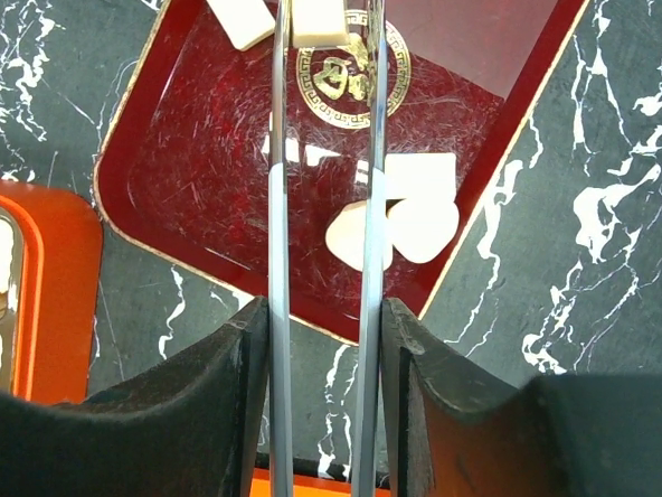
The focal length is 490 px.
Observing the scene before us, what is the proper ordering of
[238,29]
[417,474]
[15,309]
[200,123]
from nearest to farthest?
[417,474]
[15,309]
[238,29]
[200,123]

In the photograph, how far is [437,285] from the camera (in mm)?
230

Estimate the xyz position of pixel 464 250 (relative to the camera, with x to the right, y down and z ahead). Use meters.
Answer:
(0.070, 0.001, 0.250)

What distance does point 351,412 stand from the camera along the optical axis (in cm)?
26.3

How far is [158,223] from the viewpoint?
244 mm

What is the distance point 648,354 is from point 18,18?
0.364 m

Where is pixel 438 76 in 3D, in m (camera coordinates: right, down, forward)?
(0.053, -0.084, 0.234)

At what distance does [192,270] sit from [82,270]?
0.172 ft

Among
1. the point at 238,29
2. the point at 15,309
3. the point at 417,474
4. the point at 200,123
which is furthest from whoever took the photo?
the point at 200,123

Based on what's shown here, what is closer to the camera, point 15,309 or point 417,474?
point 417,474

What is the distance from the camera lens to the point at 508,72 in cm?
23.4

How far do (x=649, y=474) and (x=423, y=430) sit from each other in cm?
4.0

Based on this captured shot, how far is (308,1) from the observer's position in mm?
209

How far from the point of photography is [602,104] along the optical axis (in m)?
0.239

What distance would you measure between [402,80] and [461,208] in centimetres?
6.9

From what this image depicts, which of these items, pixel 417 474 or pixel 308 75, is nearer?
pixel 417 474

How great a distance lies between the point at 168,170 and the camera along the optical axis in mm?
240

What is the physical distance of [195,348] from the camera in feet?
0.338

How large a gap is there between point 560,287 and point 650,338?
6.0 cm

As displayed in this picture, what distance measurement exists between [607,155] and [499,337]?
0.360ft

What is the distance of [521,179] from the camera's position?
0.802 feet

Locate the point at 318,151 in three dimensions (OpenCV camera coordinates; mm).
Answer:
(-6, -48, 240)
